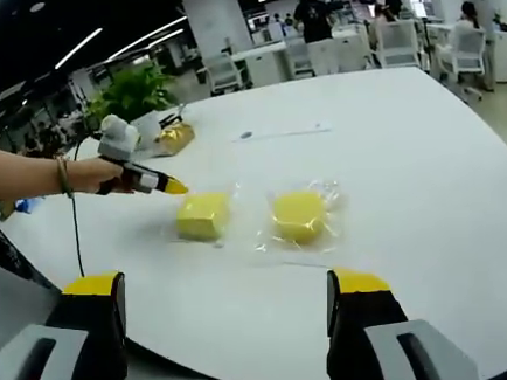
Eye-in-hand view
Query: A robot computes the horizontal offset from the yellow rectangular silicone block near (x=203, y=216) to the round yellow silicone block near (x=299, y=212) in image pixels, with x increasing rightward. Is that offset negative or positive?
Result: Positive.
Query: To approach the yellow rectangular silicone block near (x=203, y=216) from the side facing the round yellow silicone block near (x=299, y=212), do I come in from the left or right, in the camera view?
Result: Right.
